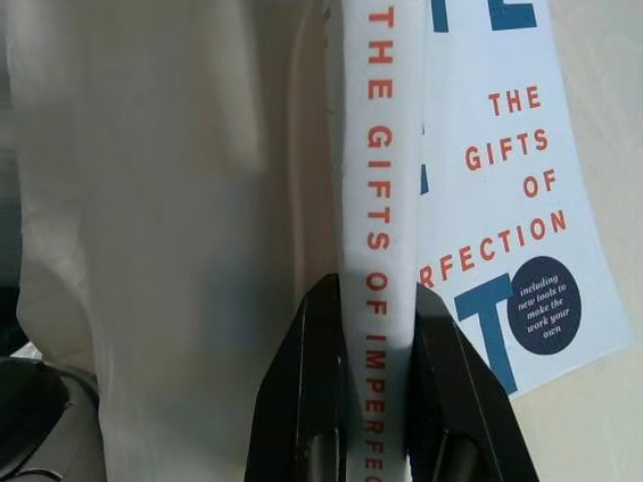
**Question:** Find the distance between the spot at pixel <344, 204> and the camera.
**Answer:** About 6.9 cm

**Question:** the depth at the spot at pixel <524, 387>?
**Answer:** About 14.8 cm

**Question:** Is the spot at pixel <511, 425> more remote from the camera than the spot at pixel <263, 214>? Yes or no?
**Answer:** No

